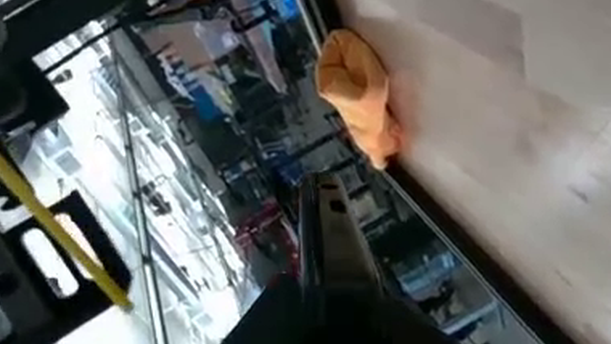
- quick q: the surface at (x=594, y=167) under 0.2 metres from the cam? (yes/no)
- no
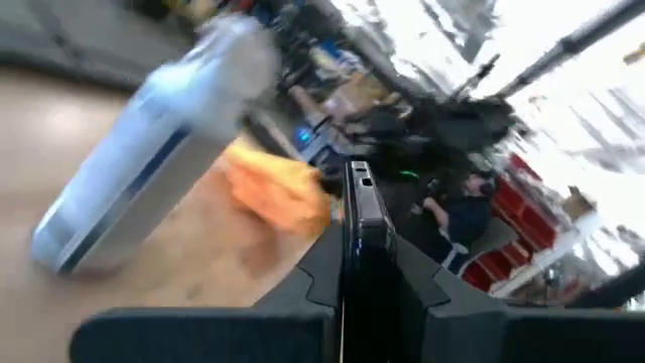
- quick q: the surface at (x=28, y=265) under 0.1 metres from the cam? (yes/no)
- no
